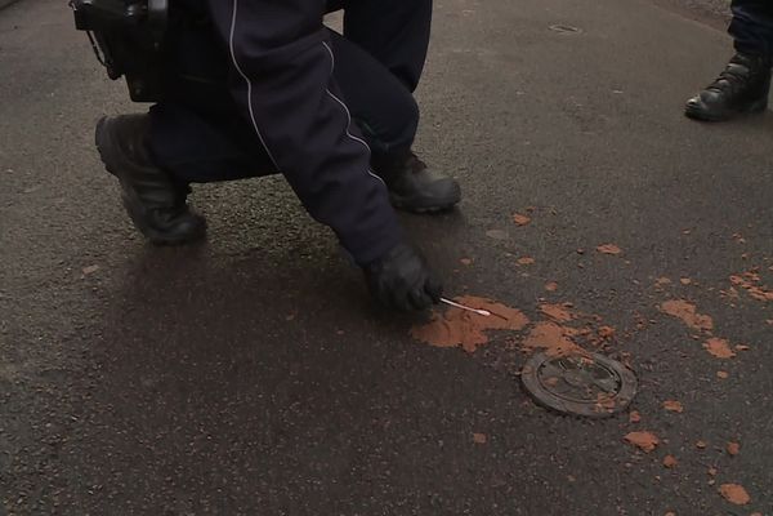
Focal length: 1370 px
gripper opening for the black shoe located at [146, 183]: 0.1 m
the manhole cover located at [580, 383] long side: 0.2 m
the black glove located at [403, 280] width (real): 0.1 m
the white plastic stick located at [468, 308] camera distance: 2.7 m
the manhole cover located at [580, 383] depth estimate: 2.5 m
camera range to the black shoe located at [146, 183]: 2.8 m
